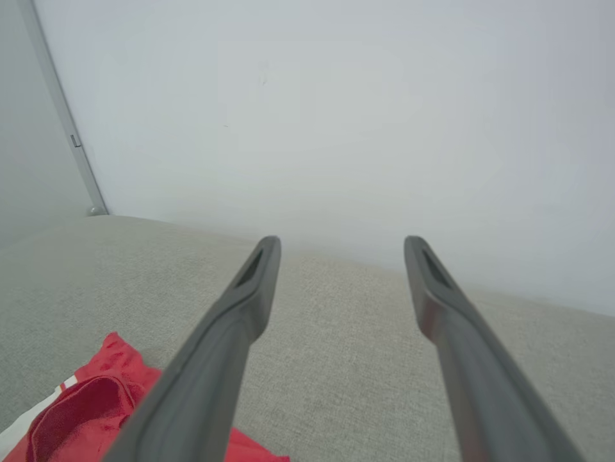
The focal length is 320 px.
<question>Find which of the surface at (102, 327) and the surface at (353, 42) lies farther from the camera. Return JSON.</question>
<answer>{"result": "surface at (353, 42)"}</answer>
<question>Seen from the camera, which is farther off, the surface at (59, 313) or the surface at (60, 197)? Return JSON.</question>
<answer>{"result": "surface at (60, 197)"}</answer>
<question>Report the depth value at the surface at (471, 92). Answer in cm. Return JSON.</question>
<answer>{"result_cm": 46.5}</answer>
